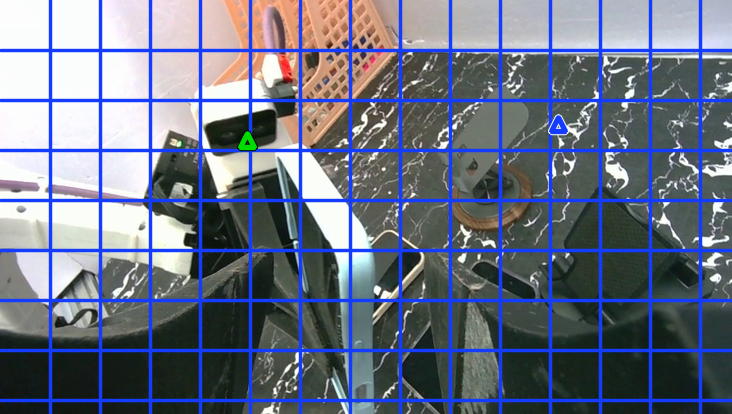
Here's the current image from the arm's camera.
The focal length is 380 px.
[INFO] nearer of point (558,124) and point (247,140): Point (247,140).
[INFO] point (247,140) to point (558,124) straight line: 38.9 cm.
